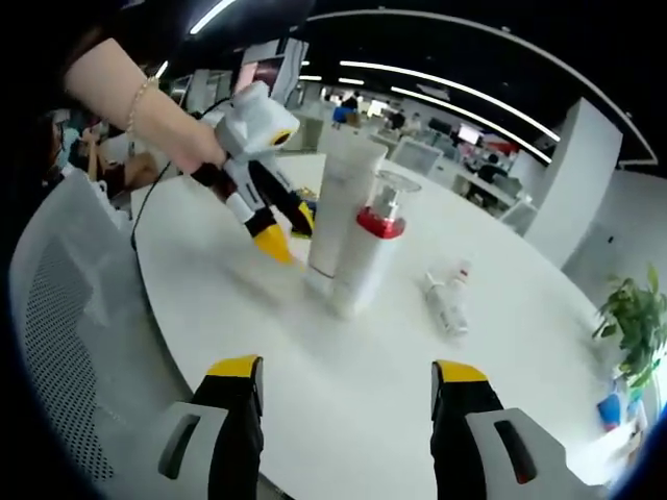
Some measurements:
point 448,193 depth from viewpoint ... 92.4 cm.
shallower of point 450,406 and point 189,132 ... Point 450,406.
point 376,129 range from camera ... 259.0 cm.
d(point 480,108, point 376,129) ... 326.7 cm.
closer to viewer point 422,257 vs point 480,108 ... Point 422,257.
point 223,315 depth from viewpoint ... 21.2 cm.
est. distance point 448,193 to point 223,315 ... 101.3 cm.
